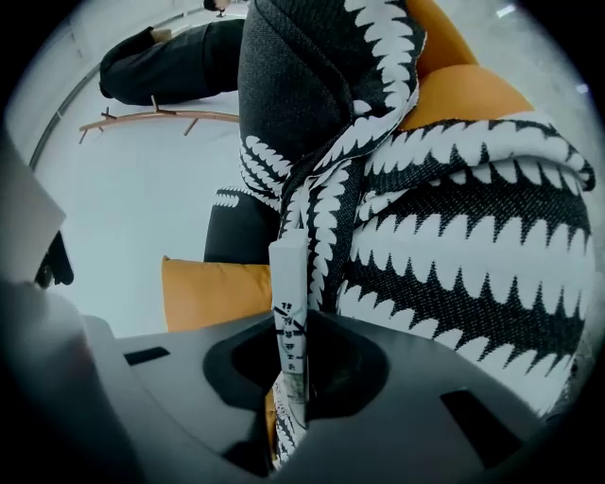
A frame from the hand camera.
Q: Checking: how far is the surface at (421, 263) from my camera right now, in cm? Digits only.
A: 8.2
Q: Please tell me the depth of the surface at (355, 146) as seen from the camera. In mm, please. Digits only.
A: 133
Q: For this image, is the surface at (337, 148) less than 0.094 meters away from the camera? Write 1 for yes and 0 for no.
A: 0
